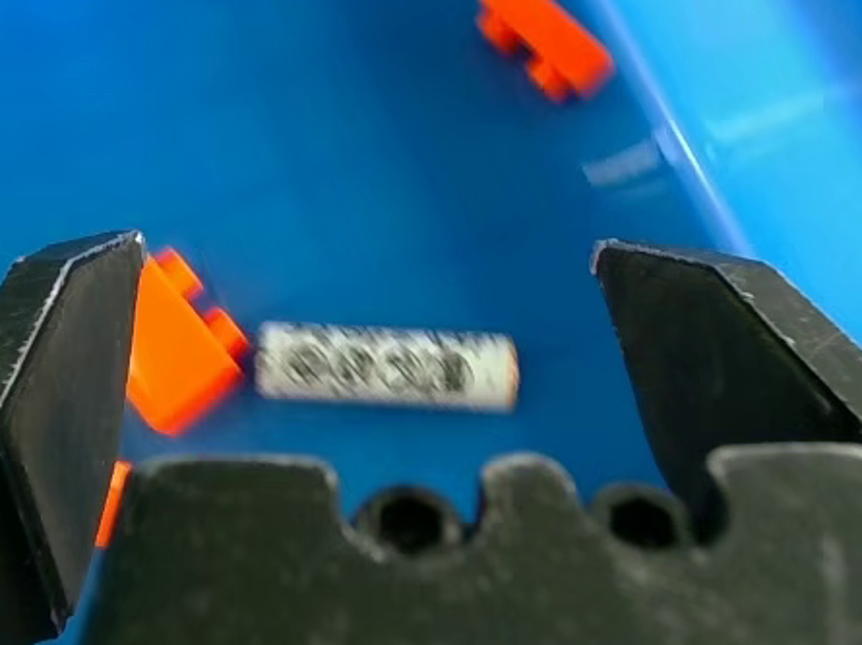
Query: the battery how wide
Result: About 1.3 cm
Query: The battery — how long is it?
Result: About 4.7 cm
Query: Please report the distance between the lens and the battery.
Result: About 13.8 cm
